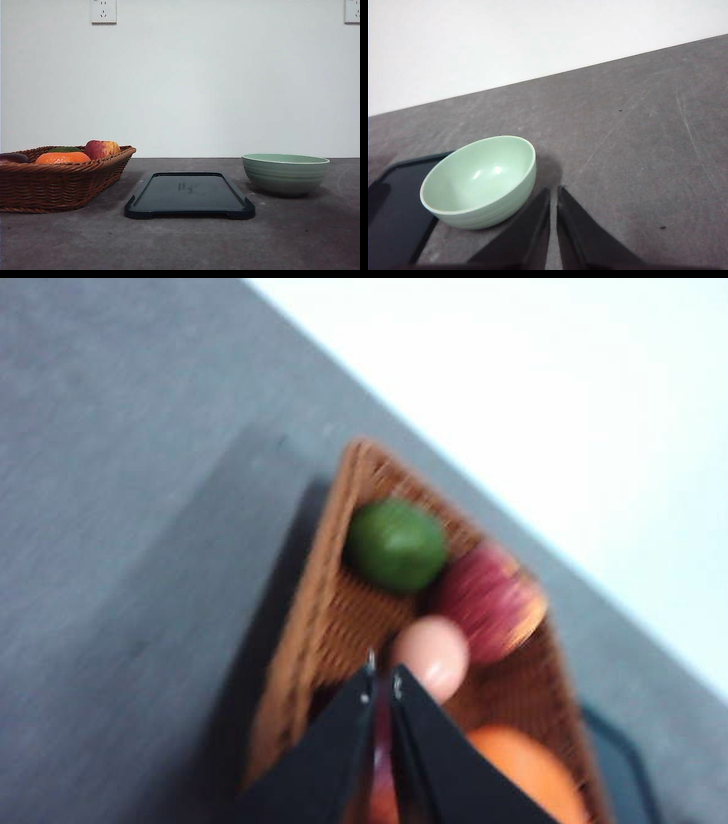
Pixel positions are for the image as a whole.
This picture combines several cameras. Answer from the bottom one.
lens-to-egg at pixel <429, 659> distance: 292 mm.
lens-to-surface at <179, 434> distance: 353 mm.
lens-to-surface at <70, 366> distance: 327 mm.
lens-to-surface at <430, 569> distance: 360 mm.
